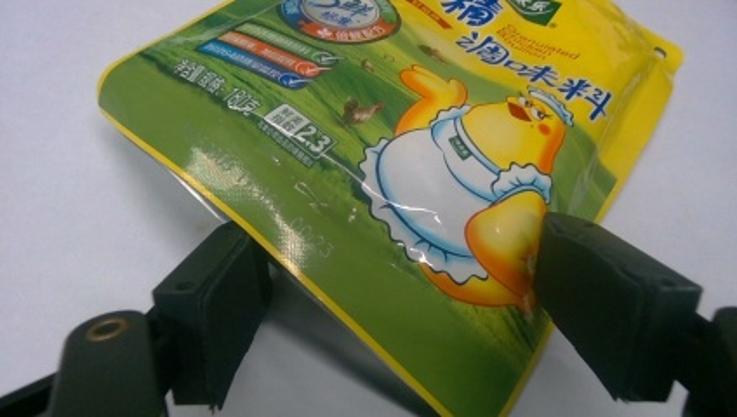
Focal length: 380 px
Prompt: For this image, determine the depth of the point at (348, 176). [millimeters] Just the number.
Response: 83

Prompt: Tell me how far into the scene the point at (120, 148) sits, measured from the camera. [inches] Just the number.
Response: 4.7

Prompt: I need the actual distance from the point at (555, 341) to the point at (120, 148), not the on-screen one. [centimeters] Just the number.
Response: 14.2

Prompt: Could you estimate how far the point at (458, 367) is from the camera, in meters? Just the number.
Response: 0.077

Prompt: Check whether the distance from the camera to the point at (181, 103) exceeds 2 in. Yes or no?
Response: yes

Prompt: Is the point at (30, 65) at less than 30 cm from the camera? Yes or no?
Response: yes

